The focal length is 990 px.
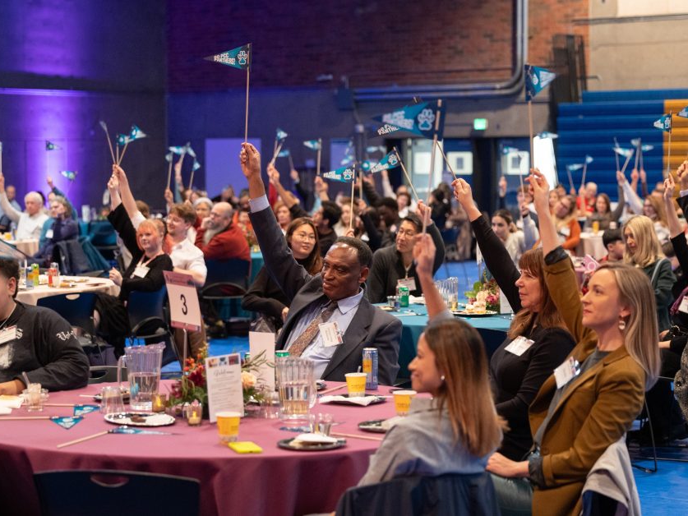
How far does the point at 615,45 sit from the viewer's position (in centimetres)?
1766

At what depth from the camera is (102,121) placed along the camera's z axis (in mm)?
19026

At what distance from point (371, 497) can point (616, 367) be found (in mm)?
973

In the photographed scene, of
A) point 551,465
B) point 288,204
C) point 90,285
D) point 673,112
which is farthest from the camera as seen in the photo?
point 673,112

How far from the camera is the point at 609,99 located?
17.6m

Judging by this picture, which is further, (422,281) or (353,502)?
(422,281)

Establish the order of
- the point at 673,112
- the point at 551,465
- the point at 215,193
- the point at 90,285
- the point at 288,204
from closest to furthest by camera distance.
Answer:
the point at 551,465
the point at 90,285
the point at 288,204
the point at 673,112
the point at 215,193

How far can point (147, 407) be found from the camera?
348 cm

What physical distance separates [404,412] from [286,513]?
702 mm

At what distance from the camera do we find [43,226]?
38.9ft

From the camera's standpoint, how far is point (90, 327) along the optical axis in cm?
694

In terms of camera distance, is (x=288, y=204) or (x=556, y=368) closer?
(x=556, y=368)

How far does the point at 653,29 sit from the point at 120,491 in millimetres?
16522

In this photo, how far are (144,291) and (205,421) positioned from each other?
3835 millimetres

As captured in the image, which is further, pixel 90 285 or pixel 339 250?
pixel 90 285

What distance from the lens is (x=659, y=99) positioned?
17106mm

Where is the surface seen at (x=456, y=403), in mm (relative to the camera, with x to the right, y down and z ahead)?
(300, 386, 2626)

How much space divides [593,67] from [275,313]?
1294cm

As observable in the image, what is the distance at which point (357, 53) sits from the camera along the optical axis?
19284 mm

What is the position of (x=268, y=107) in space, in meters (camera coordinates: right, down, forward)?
(-1.52, -3.02, 19.75)

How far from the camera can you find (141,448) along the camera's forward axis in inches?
116

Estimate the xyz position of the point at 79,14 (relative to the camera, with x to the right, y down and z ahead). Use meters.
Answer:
(-5.01, -4.61, 18.60)

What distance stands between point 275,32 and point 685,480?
1592 centimetres
